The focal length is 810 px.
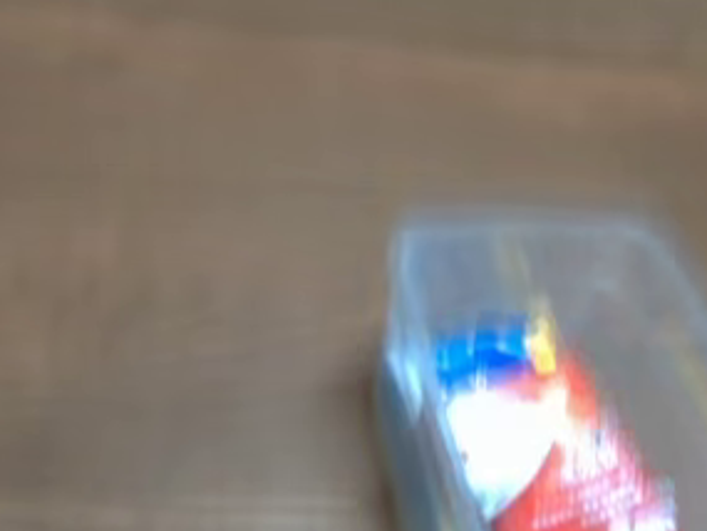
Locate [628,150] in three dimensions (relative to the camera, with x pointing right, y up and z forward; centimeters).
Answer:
(19.9, 8.3, 58.1)

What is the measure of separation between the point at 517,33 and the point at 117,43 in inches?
11.88

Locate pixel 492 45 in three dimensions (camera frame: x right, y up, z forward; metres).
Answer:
(0.110, 0.173, 0.641)

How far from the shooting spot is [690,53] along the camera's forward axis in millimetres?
659

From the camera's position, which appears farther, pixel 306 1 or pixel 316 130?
pixel 306 1

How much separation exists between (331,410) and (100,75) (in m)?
0.293

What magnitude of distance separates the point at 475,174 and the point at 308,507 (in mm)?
263

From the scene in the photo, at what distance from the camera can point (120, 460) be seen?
0.356m

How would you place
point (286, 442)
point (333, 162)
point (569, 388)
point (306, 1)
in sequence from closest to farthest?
point (569, 388), point (286, 442), point (333, 162), point (306, 1)

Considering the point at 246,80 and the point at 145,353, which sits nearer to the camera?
the point at 145,353

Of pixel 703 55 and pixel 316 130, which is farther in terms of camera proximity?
pixel 703 55

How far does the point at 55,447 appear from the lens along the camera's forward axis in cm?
35.4

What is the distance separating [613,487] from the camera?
312 mm

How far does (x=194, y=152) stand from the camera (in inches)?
19.80

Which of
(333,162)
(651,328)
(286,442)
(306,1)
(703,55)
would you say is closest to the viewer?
(286,442)

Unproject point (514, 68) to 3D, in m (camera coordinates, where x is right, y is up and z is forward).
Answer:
(0.125, 0.153, 0.628)

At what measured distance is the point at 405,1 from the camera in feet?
1.995

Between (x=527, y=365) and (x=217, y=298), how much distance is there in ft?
0.556

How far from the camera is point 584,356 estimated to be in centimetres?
44.5

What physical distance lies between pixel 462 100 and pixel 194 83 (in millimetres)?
191

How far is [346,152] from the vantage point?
20.74 inches

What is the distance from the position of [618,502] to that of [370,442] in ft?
0.393

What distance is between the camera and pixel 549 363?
13.69 inches
